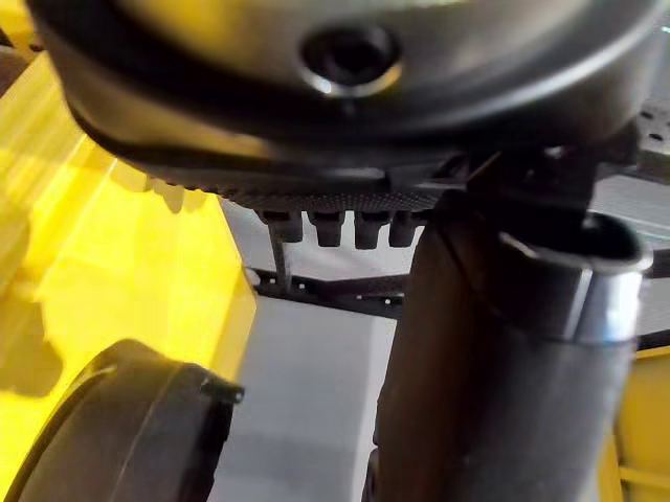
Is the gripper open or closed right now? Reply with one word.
Open
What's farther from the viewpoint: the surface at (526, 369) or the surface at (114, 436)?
surface at (114, 436)
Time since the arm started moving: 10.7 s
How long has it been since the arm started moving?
10.7 seconds
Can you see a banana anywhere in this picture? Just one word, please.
No
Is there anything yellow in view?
Yes, there is a bright yellow surface on the left.
